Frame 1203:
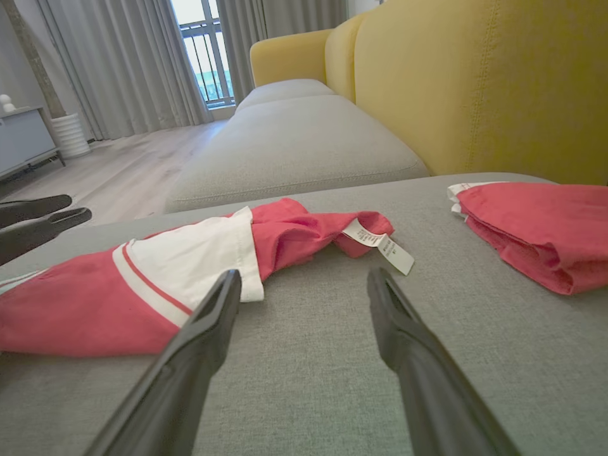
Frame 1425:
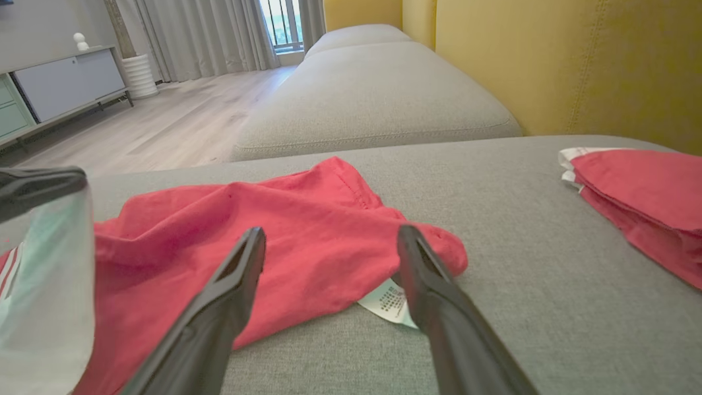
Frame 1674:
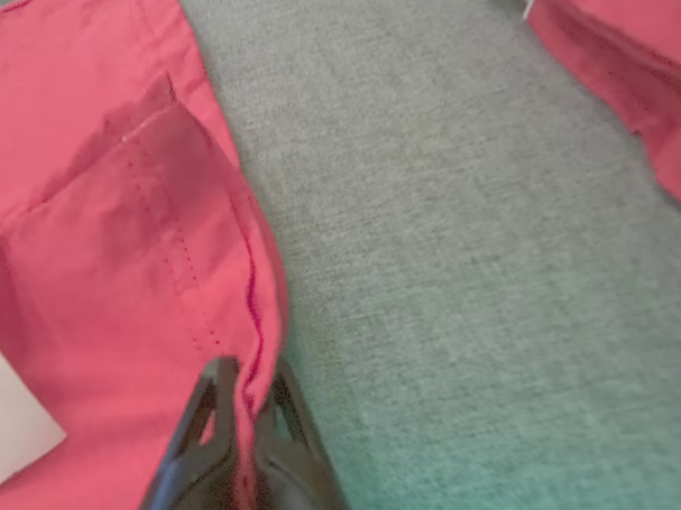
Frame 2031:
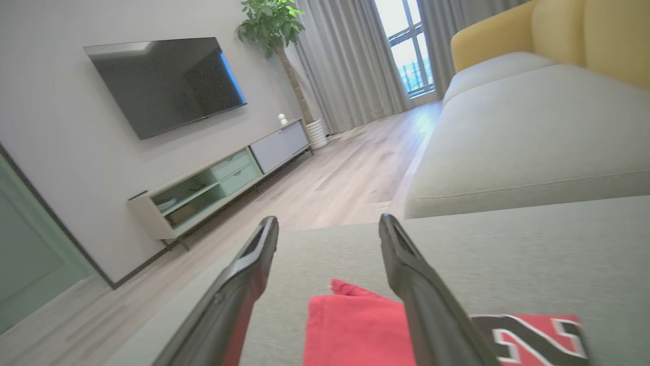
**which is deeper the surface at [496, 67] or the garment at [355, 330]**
the surface at [496, 67]

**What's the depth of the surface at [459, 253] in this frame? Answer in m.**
Maybe 0.295 m.

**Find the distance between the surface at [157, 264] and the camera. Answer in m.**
The depth is 1.910 m.

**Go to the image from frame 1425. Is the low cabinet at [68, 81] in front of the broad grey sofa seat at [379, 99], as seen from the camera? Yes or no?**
no

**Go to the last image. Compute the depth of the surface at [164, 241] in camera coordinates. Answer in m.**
About 2.039 m.

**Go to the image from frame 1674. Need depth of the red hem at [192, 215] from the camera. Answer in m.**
The depth is 0.126 m.

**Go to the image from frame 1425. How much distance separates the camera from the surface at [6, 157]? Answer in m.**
I'd estimate 1.808 m.

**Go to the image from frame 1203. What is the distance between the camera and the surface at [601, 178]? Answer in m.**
Estimated at 0.563 m.

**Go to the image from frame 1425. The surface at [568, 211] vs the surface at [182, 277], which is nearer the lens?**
Pretty sure it's the surface at [182, 277].

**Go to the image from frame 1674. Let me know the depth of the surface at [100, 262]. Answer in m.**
It's 0.120 m away.

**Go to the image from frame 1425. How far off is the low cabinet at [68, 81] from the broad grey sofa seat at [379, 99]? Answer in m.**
Straight line: 2.472 m.

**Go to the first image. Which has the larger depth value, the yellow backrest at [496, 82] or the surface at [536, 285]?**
The yellow backrest at [496, 82] is deeper.

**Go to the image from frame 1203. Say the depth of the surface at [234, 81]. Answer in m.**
Looks like 3.397 m.

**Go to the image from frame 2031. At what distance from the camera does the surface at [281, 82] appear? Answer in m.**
I'd estimate 3.335 m.

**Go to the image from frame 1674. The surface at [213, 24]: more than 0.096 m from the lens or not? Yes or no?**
yes

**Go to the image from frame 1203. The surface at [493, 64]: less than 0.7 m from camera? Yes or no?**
yes

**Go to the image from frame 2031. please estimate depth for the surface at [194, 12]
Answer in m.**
I'd estimate 2.436 m.

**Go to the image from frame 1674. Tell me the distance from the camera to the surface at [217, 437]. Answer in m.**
0.079 m from the camera.

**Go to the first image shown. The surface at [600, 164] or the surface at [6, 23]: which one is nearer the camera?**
The surface at [600, 164] is closest.

